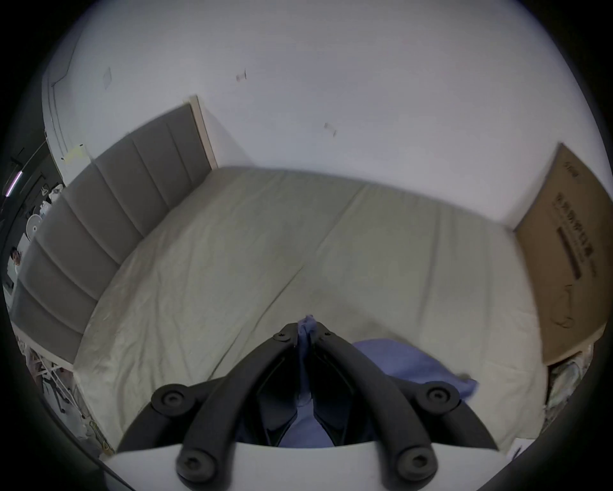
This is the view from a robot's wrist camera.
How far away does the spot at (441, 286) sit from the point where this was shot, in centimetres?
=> 35.0
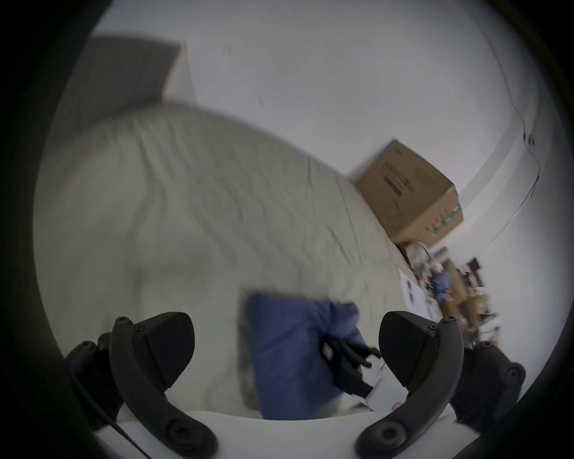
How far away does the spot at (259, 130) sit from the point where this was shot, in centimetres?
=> 78.7
